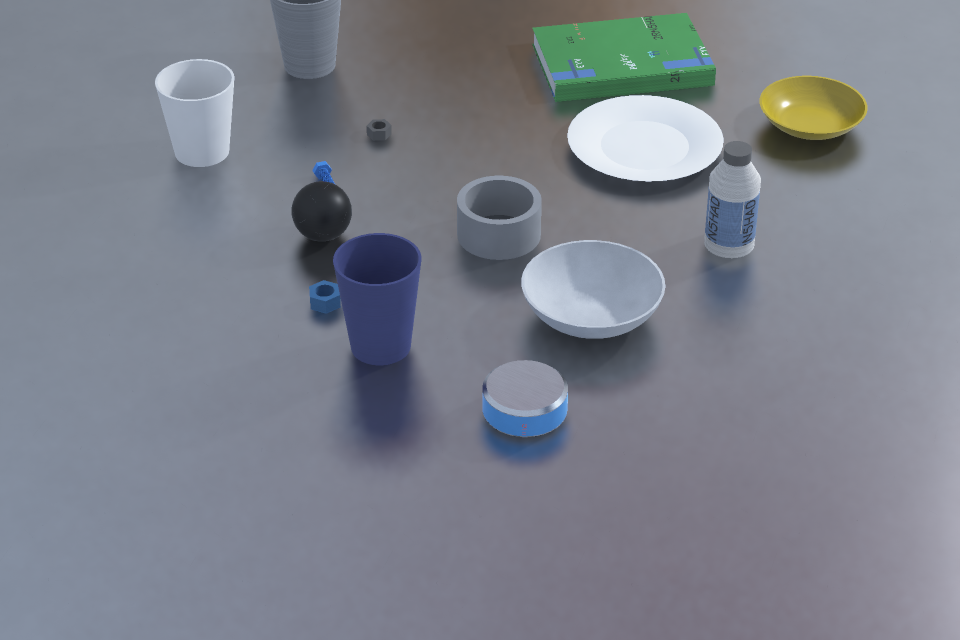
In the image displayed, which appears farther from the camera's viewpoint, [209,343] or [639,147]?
[639,147]

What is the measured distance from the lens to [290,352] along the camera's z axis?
210.7cm

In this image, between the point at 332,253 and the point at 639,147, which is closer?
the point at 332,253

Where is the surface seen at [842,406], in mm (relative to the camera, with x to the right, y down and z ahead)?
(364, 87, 2039)

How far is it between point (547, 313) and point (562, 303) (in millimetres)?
29

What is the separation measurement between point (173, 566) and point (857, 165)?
0.973 m

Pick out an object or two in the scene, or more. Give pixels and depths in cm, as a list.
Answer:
- bottle (733, 203): 218.8 cm
- bowl (593, 288): 218.3 cm

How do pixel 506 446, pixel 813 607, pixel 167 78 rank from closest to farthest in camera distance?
pixel 813 607, pixel 506 446, pixel 167 78

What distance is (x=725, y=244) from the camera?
222.3 centimetres

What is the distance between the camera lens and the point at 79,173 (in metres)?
2.363

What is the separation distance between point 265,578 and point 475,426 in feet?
0.928

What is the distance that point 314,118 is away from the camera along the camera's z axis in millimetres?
2454

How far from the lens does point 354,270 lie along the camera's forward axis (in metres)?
2.087

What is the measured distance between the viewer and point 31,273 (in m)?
2.213

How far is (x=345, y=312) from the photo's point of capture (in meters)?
2.063

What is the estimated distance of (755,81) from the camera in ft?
8.265

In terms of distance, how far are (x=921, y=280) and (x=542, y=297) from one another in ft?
1.361

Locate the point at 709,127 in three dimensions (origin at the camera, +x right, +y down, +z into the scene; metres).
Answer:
(0.272, -0.229, 2.413)
